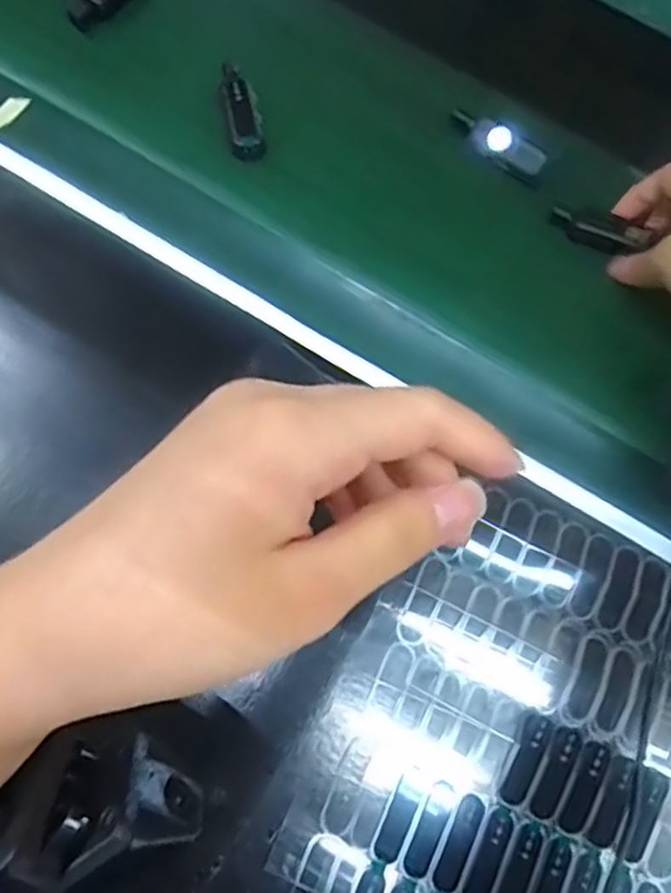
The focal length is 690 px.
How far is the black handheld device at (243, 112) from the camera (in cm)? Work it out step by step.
Edges: (232, 65), (251, 161)
Physical size: about 5.3 cm
Size in the image = sqrt((251 - 232)^2 + (161 - 65)^2) = 98 px
Depth = focal length * physical size / size in the image = 690 * 5.3 / 98 = 37.3 cm
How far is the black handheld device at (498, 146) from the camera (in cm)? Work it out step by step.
Edges: (450, 113), (541, 171)
Physical size: about 5.8 cm
Size in the image = sqrt((541 - 450)^2 + (171 - 113)^2) = 108 px
Depth = focal length * physical size / size in the image = 690 * 5.8 / 108 = 37.1 cm
